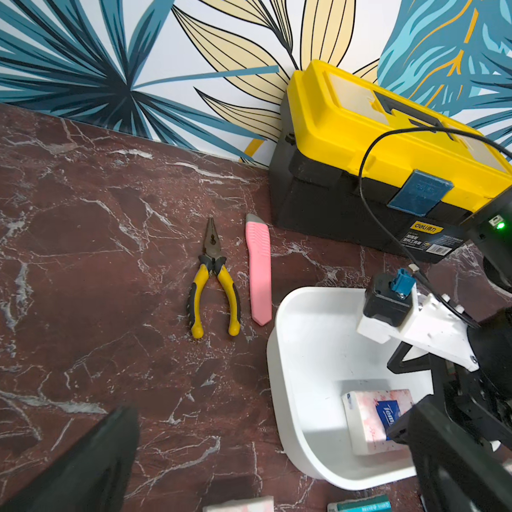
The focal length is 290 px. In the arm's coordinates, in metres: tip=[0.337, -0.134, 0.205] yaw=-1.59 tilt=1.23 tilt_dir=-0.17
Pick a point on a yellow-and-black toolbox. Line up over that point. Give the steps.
Yellow-and-black toolbox: pixel (436, 175)
Where the gripper would land: (179, 482)
Gap right in the picture ≈ 0.238 m
Gap up in the picture ≈ 0.292 m
Picture right, in the arm's axes = (cos(yaw), sin(yaw)) = (cos(-1.59), sin(-1.59)) = (-0.019, -1.000)
Picture up, in the arm's axes = (-sin(yaw), cos(yaw)) = (1.000, -0.019)
Move = gap right × picture right + gap up × picture up = 0.238 × (-0.019, -1.000) + 0.292 × (1.000, -0.019) = (0.287, -0.244) m
New position = tip + move = (0.337, -0.134) + (0.287, -0.244) = (0.624, -0.378) m
Distance to move = √(0.287² + (-0.244)²) = 0.377 m
Lined up to begin with (within 0.02 m)? 0.377 ≥ 0.02, so no
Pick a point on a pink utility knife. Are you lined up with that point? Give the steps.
Pink utility knife: pixel (257, 231)
Where the gripper would land: (179, 482)
Gap right in the picture ≈ 0.048 m
Gap up in the picture ≈ 0.263 m
Picture right, in the arm's axes = (cos(yaw), sin(yaw)) = (cos(-1.59), sin(-1.59)) = (-0.019, -1.000)
Picture up, in the arm's axes = (-sin(yaw), cos(yaw)) = (1.000, -0.019)
Move = gap right × picture right + gap up × picture up = 0.048 × (-0.019, -1.000) + 0.263 × (1.000, -0.019) = (0.262, -0.053) m
New position = tip + move = (0.337, -0.134) + (0.262, -0.053) = (0.599, -0.187) m
Distance to move = √(0.262² + (-0.053)²) = 0.267 m
Lined up (within 0.02 m)? 0.267 ≥ 0.02, so no
